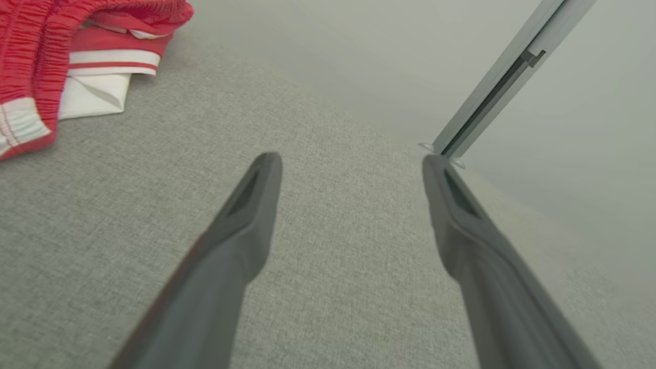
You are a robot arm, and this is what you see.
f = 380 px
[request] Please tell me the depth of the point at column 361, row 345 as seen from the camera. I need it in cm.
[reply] 21.6 cm
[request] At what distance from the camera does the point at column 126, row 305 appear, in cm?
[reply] 18.4 cm
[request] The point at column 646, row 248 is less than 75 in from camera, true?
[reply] yes
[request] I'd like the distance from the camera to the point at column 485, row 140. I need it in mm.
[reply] 732 mm
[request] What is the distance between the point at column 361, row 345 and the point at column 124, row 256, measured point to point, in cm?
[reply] 13.1 cm
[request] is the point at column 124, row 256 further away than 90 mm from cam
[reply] yes
